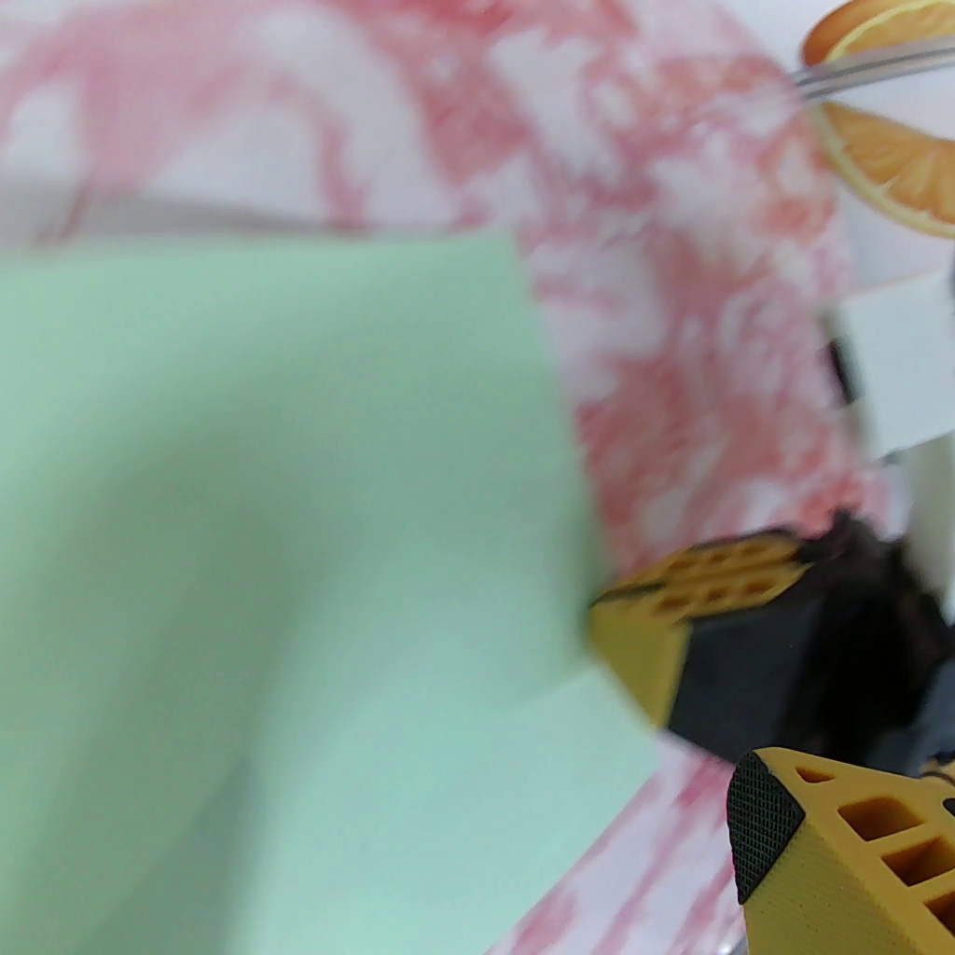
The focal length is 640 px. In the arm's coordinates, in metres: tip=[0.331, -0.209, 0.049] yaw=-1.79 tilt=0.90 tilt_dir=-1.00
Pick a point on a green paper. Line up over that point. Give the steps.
Green paper: pixel (256, 548)
Spot straight below the gripper: (315, 714)
Gap right in the image ≈ -0.013 m
Gap up in the image ≈ 0.036 m
Image right, in the arm's axes = (cos(yaw), sin(yaw)) = (cos(-1.79), sin(-1.79)) = (-0.217, -0.976)
Image up, in the arm's axes = (-sin(yaw), cos(yaw)) = (0.976, -0.217)
Move = gap right · image right + gap up · image up = -0.013 · (-0.217, -0.976) + 0.036 · (0.976, -0.217) = (0.038, 0.005) m
Target = tip + move = (0.331, -0.209) + (0.038, 0.005) = (0.369, -0.204) m
Length of the move = √(0.038² + 0.005²) = 0.038 m
Already lined up (within 0.02 m)? 0.038 ≥ 0.02, so no
